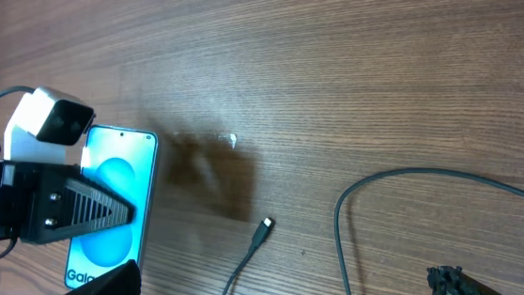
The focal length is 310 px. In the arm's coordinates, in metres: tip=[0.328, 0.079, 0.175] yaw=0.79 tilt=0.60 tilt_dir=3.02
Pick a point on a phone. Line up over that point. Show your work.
Phone: pixel (119, 153)
Going straight down, the gripper lands at: (369, 215)
Error right in the picture ≈ -0.196 m
Error up in the picture ≈ 0.053 m
Picture right, in the arm's axes = (cos(yaw), sin(yaw)) = (cos(0.79), sin(0.79)) = (0.704, 0.710)
Picture up, in the arm's axes = (-sin(yaw), cos(yaw)) = (-0.710, 0.704)
Move = error right × picture right + error up × picture up = -0.196 × (0.704, 0.710) + 0.053 × (-0.710, 0.704) = (-0.176, -0.102) m
Target = tip + move = (0.328, 0.079) + (-0.176, -0.102) = (0.152, -0.023) m
Length of the move = √((-0.176)² + (-0.102)²) = 0.203 m
Lined up already (within 0.02 m)? 0.203 ≥ 0.02, so no
